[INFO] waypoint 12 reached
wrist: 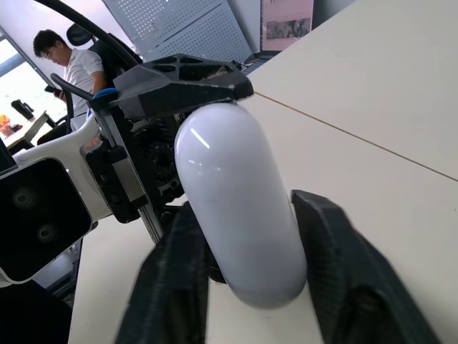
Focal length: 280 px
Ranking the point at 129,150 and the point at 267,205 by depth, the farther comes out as the point at 129,150.
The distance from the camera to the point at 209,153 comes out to 6.3 cm.
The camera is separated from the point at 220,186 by 6.3 cm.
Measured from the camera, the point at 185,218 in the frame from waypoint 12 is 6.9 cm away.
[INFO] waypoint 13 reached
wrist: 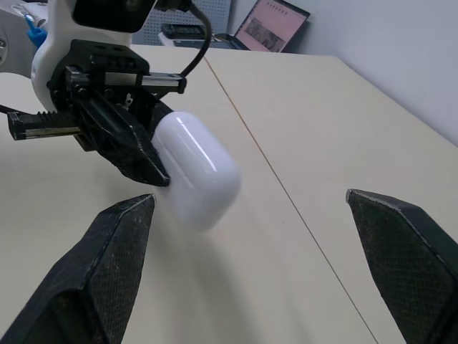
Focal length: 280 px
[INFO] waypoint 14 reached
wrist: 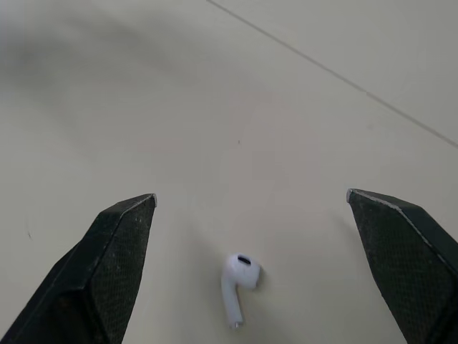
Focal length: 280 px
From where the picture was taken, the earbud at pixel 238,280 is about 12.9 cm away.
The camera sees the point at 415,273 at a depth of 6.7 cm.
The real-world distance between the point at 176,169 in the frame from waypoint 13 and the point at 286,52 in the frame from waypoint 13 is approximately 97.6 cm.
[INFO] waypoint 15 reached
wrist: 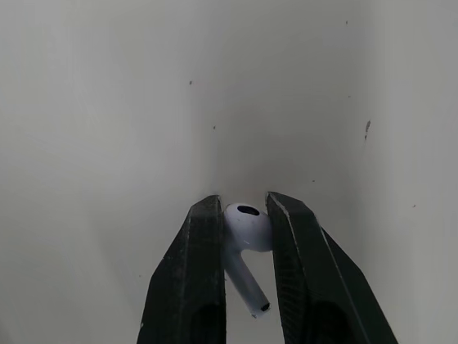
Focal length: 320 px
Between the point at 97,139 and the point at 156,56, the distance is 3.2 cm.
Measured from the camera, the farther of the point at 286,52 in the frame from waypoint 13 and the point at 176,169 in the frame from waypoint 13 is the point at 286,52 in the frame from waypoint 13.
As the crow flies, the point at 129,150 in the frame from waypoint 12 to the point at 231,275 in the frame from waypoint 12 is 8.5 cm.
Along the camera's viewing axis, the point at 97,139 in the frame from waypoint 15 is 10.0 cm out.
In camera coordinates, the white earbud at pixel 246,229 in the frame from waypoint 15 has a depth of 8.9 cm.
